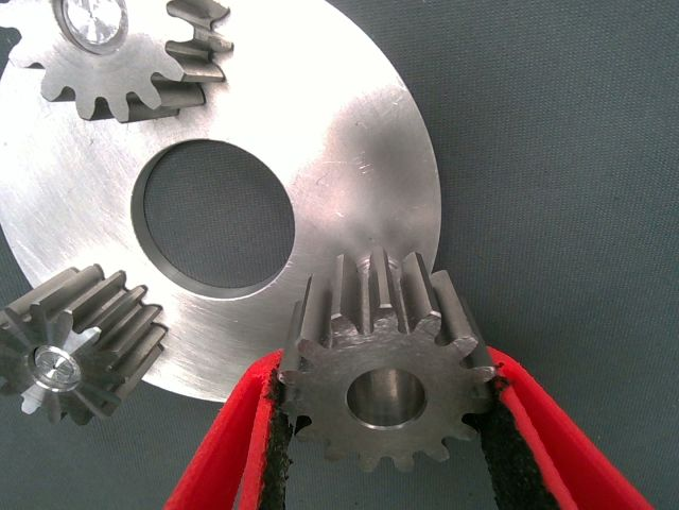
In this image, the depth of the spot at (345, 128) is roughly 4.5 inches.
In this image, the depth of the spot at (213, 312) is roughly 5.4 inches.
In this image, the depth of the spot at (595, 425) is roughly 6.3 inches.
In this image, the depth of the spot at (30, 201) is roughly 4.8 inches.
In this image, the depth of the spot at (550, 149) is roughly 4.7 inches.
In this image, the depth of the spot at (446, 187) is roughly 4.9 inches.
